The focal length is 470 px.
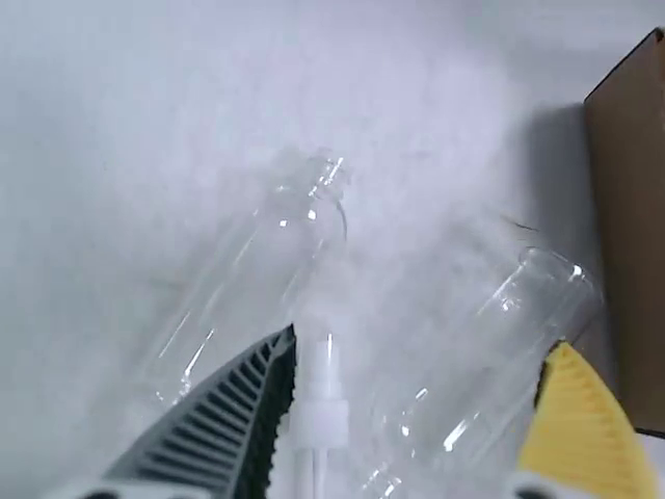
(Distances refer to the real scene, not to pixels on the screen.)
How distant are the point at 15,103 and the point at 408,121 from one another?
0.604ft

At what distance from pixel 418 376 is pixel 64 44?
0.227m

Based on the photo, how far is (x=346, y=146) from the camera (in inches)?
8.61

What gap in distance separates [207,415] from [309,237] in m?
0.122

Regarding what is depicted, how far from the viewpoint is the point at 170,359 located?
192 mm

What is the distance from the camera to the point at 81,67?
0.224m

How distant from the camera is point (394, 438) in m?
0.188

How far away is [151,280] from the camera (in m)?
0.199

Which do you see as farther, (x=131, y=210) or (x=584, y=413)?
(x=131, y=210)

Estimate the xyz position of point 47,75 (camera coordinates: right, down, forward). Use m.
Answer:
(-0.136, -0.083, 0.222)

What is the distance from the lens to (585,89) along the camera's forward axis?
9.11 inches

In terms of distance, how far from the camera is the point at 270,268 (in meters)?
0.203

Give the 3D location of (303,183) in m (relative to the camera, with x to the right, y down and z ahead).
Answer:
(-0.014, -0.031, 0.213)

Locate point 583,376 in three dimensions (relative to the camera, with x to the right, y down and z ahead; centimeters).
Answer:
(5.4, 2.7, 10.2)

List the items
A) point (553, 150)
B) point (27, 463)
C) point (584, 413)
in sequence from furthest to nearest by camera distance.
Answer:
point (553, 150) > point (27, 463) > point (584, 413)

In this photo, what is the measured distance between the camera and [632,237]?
0.191 meters

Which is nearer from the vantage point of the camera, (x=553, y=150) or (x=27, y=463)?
(x=27, y=463)

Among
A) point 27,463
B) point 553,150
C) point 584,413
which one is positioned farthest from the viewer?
point 553,150

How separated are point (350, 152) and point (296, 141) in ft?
0.084

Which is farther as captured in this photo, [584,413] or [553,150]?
[553,150]

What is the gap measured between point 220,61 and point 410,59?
0.093 metres

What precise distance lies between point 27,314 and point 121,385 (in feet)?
0.163

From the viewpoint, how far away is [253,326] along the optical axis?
19.6 centimetres
